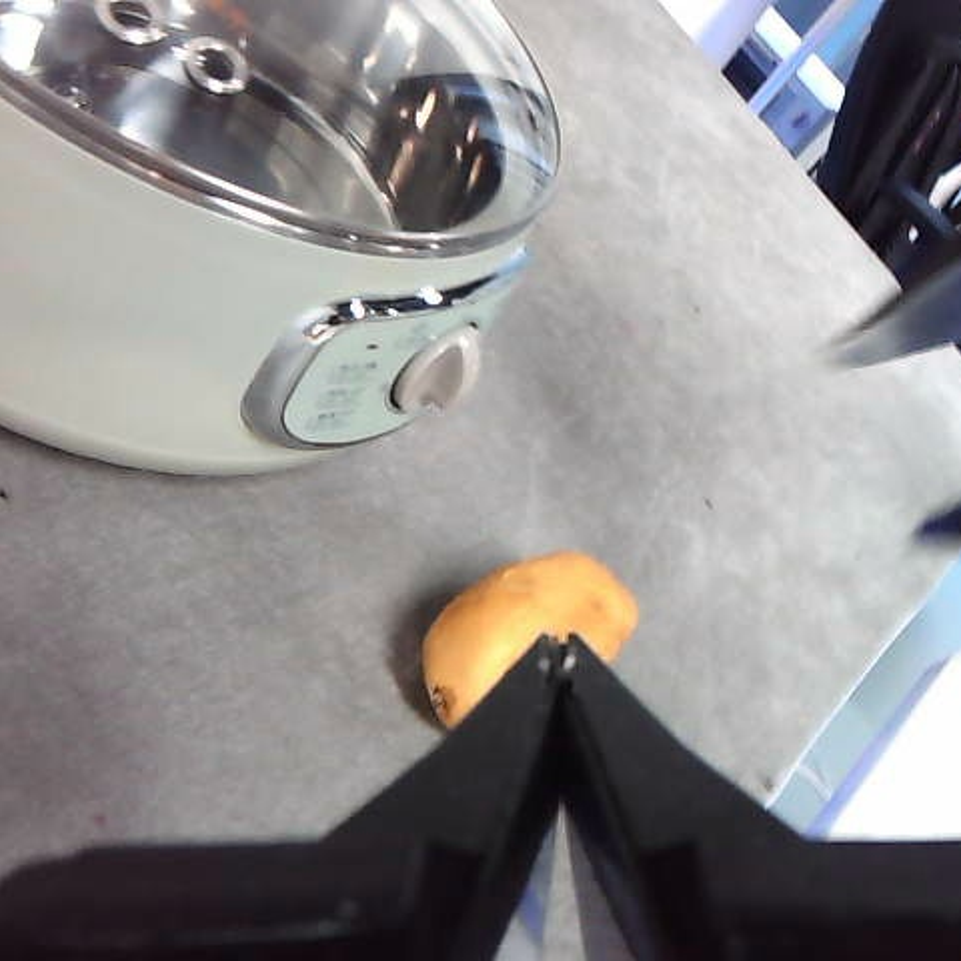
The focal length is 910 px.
Sweeping a vertical line from the image's left edge toward its right, would it reach the knob @ 443,371 before the lid @ 219,95?
No

Sweeping your eyes across the image from right to left, which do you reach first, the lid @ 219,95 or the tan potato @ 557,595?
The tan potato

Suppose the photo is turned upside down. Does the tan potato @ 557,595 end up nearer the bottom than the knob @ 443,371?
No

